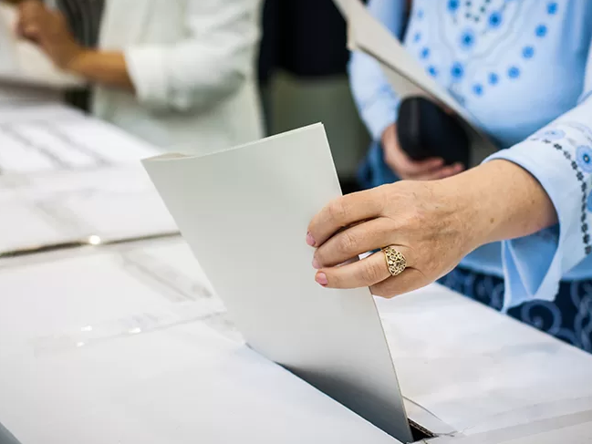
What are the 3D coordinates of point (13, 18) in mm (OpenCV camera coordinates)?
(-636, -458, 2077)

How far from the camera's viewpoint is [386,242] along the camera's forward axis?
661 mm

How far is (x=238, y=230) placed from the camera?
71cm

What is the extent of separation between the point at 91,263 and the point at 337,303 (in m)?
0.44

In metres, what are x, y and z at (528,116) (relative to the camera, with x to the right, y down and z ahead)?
(0.26, -0.12, 1.02)

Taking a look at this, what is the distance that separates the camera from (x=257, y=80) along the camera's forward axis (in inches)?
131

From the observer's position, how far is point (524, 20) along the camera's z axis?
1.01 meters

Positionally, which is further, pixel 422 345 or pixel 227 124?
pixel 227 124

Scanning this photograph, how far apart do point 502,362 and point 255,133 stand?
124cm

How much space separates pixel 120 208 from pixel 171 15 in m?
0.71

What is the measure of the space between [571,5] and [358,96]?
0.39 metres

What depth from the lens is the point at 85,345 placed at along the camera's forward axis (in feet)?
2.69

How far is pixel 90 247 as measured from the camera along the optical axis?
1.09 meters

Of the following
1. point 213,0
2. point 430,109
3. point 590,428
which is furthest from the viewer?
point 213,0

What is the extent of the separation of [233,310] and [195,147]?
3.73 feet

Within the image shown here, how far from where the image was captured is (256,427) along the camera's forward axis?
67cm

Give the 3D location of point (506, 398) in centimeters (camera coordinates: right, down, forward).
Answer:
(17, 14, 73)

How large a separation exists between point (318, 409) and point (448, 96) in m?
0.43

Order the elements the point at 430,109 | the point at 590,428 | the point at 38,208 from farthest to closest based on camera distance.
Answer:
the point at 38,208 → the point at 430,109 → the point at 590,428

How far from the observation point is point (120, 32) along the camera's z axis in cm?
186

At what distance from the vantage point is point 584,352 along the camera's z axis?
32.5 inches

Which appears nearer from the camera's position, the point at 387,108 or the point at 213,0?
the point at 387,108

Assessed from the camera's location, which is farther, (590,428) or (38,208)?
(38,208)
